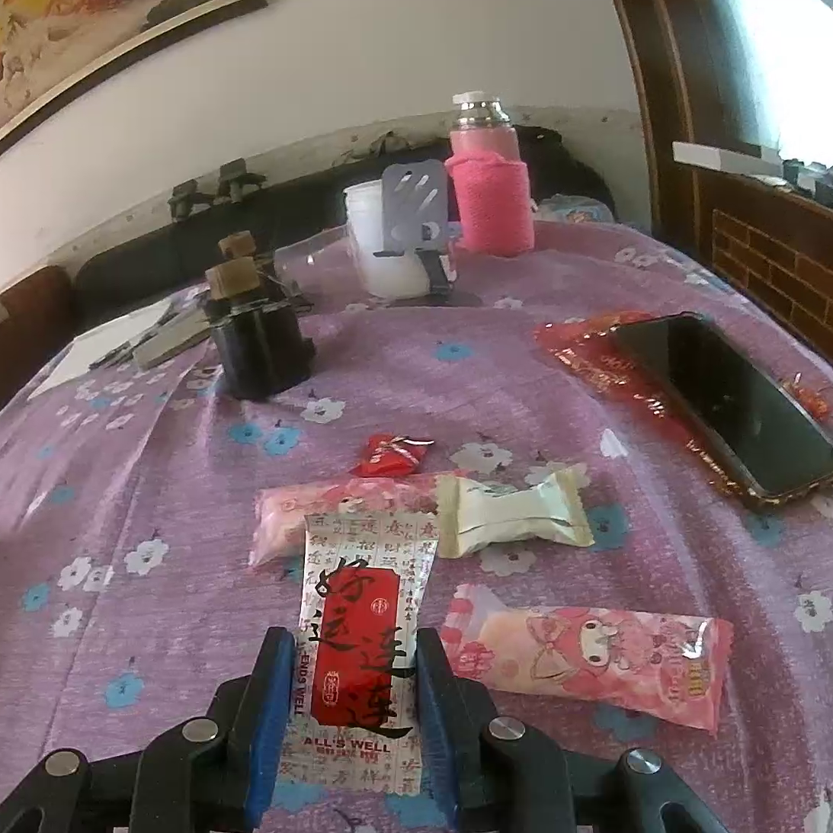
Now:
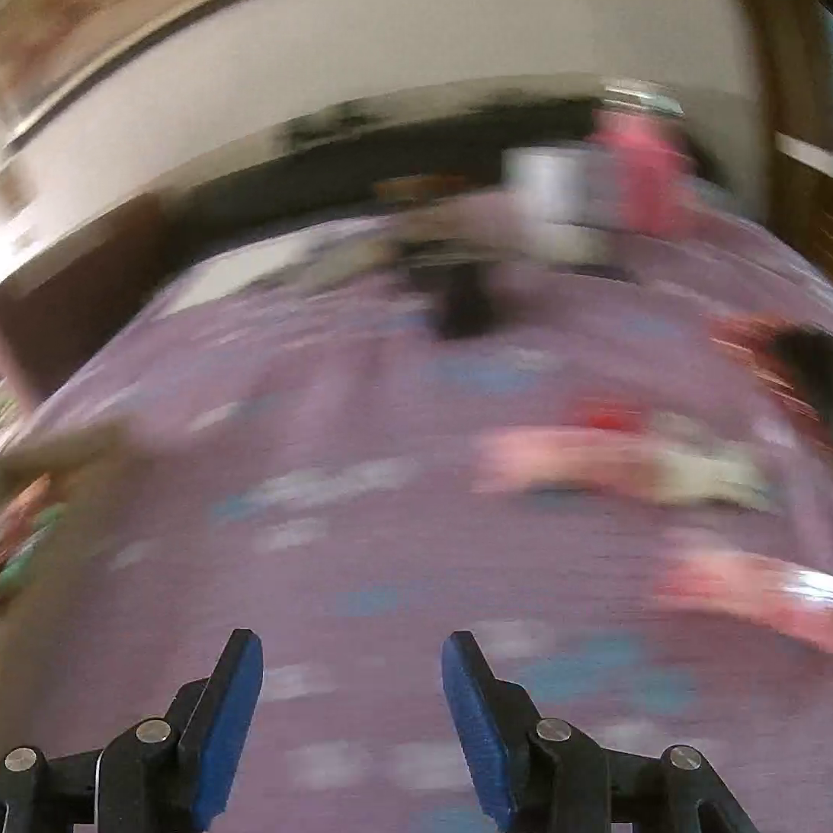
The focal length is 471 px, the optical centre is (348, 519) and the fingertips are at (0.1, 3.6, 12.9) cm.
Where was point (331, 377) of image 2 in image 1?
[135, 454]
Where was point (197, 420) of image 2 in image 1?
[26, 507]
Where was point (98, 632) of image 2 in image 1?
out of view
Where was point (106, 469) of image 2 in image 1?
out of view
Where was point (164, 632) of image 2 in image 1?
out of view
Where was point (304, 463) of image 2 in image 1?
[98, 547]
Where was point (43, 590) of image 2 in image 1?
out of view
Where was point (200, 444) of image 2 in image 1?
[24, 532]
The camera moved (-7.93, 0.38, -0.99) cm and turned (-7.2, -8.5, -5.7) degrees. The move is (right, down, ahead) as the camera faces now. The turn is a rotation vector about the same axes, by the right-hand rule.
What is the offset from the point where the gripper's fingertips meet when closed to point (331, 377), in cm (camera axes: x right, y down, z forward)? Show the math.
In image 1: (135, 454)
Lens distortion: too large to triangulate
Estimated depth ≈ 31.1 cm
Right of the camera ≈ -1.1 cm
Down from the camera ≈ -9.7 cm
From the fingertips = (right, down, depth) - fingertips = (-1.1, -9.7, 31.1) - (0.1, 3.6, 12.9) = (-1.2, -13.3, 18.2) cm
Would the fingertips close on that exact spot? no
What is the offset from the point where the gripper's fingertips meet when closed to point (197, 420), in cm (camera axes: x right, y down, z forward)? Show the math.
In image 1: (26, 507)
Lens distortion: too large to triangulate
Estimated depth ≈ 33.5 cm
Right of the camera ≈ -11.3 cm
Down from the camera ≈ -7.4 cm
From the fingertips = (right, down, depth) - fingertips = (-11.3, -7.4, 33.5) - (0.1, 3.6, 12.9) = (-11.4, -11.0, 20.6) cm
Would the fingertips close on that exact spot? no
